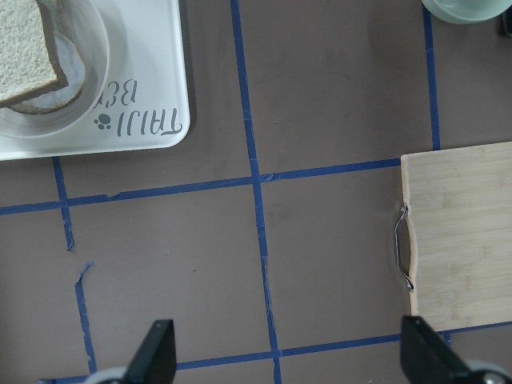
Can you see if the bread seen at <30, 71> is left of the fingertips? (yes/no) yes
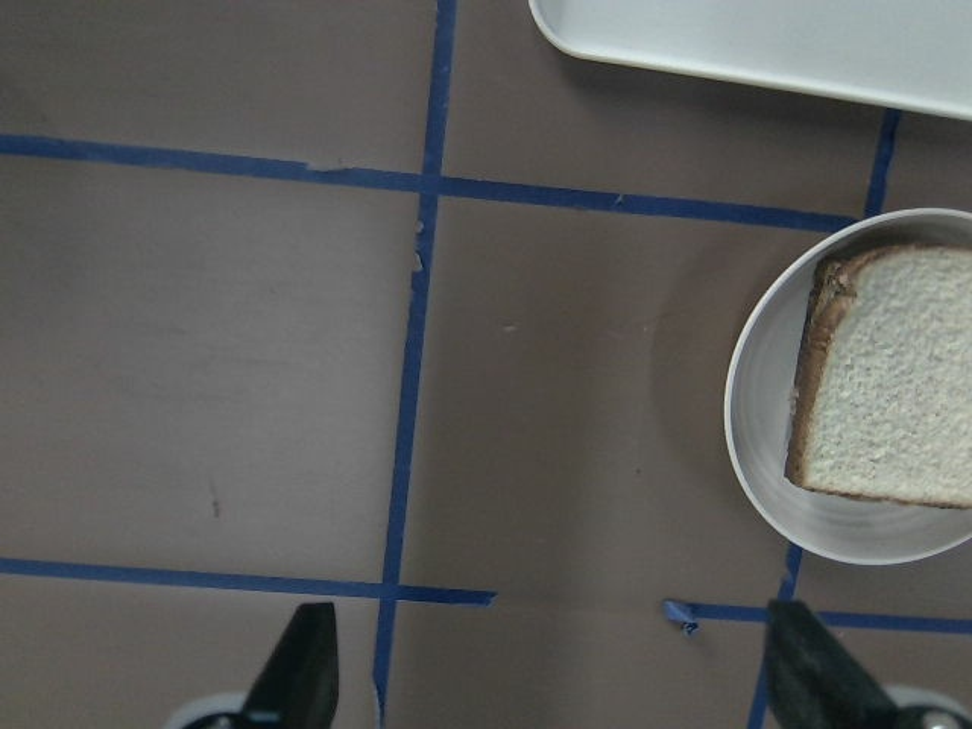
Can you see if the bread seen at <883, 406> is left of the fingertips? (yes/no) no
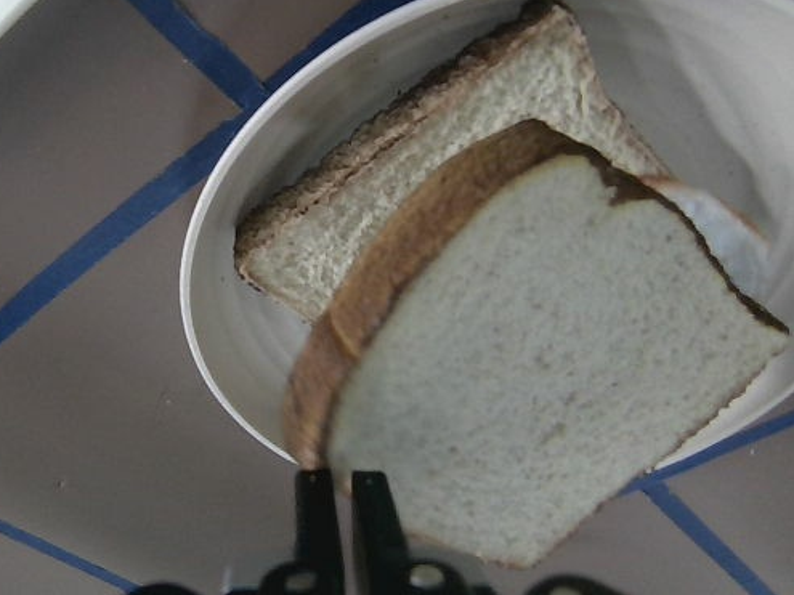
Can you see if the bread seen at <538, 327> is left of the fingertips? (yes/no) no
